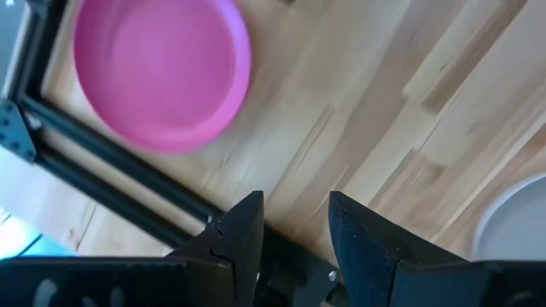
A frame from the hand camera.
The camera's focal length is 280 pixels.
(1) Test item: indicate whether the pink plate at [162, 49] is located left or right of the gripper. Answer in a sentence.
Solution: Relative to the end effector, the pink plate at [162, 49] falls on the left.
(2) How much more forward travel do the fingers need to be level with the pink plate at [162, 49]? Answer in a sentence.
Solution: Along where the gripper points, the separation between its tips and the pink plate at [162, 49] is 22.6 cm.
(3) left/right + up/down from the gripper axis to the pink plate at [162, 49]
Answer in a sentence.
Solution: Aligning the claw with the pink plate at [162, 49] in the gripper's frame takes 13.4 cm left and 6.2 cm up.
